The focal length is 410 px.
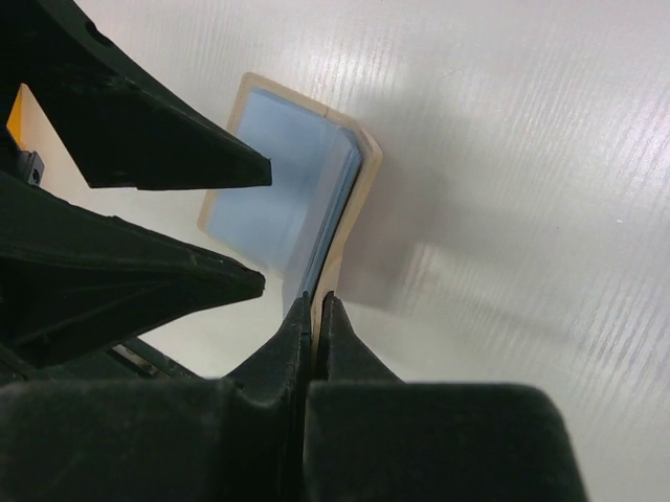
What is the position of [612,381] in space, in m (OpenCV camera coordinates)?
(0.125, 0.058, 0.184)

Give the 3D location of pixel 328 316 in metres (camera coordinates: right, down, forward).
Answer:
(-0.003, 0.019, 0.122)

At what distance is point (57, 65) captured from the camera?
130 mm

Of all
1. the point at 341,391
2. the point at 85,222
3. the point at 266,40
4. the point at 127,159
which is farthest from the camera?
the point at 266,40

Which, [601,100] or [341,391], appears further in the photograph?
[601,100]

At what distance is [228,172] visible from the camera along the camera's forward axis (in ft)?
0.589

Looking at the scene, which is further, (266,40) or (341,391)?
(266,40)

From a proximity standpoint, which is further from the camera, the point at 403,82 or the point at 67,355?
the point at 403,82

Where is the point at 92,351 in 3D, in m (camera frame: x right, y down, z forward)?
(-0.083, 0.034, 0.138)

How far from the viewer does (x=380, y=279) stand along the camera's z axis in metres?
0.226

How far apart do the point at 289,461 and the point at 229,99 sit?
23.6 centimetres

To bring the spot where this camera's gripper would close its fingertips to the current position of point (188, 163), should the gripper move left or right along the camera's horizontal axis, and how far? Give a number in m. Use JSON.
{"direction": "left", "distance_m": 0.056}

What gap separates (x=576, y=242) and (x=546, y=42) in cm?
8.7

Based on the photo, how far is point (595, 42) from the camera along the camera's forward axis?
0.166 m

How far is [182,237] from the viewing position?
11.30 inches

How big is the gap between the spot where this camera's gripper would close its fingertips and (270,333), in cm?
12.9

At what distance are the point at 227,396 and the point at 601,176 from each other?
188 mm

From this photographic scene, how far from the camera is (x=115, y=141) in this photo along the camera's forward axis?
157 mm

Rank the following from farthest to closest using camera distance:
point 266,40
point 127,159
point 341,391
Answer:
point 266,40 → point 127,159 → point 341,391

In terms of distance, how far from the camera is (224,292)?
0.151m

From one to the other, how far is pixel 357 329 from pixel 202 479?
0.209 m

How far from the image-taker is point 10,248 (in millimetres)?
88

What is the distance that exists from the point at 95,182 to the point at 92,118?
34mm

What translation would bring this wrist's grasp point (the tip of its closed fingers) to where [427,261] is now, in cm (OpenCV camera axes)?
(5.2, -1.5, 6.3)

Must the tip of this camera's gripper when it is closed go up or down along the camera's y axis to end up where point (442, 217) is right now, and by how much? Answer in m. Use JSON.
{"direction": "up", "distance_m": 0.038}

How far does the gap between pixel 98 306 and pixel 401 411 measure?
12.3cm

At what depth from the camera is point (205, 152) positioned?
0.168 m
